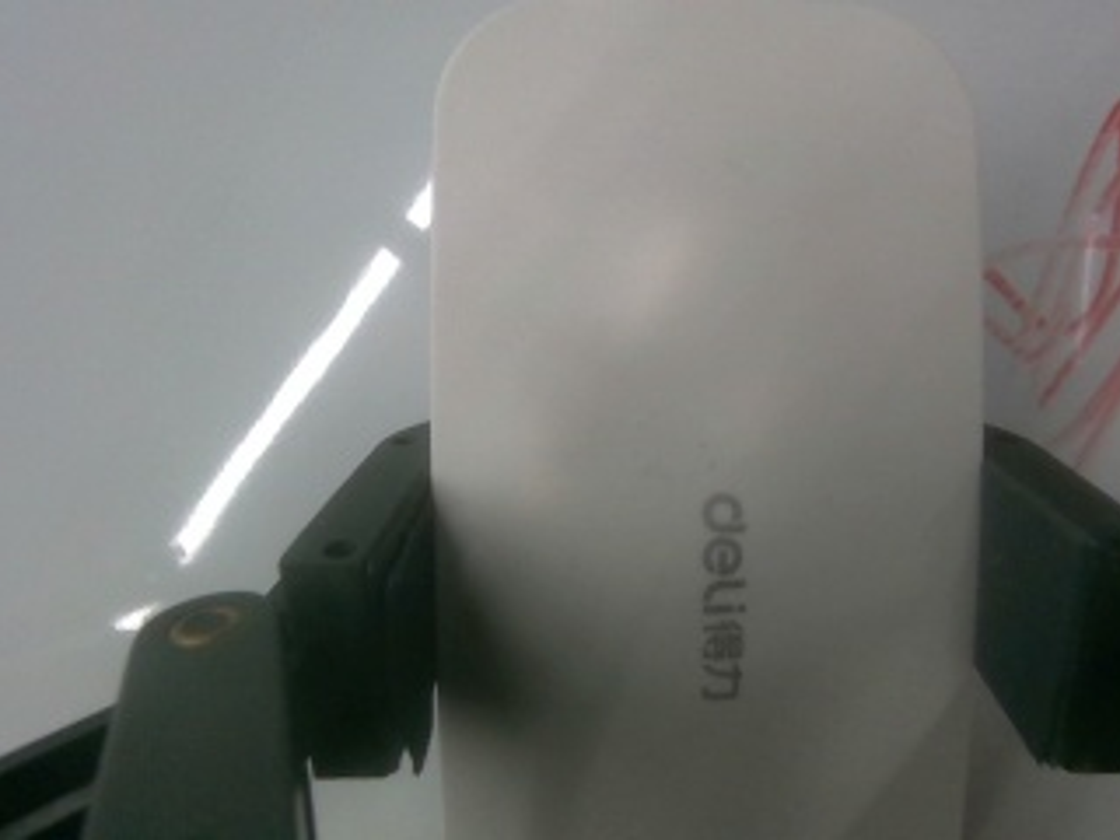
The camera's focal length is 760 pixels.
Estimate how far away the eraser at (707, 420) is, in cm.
8.3
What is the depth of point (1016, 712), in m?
0.077
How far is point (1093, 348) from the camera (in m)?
0.116
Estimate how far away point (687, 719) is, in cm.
8.3
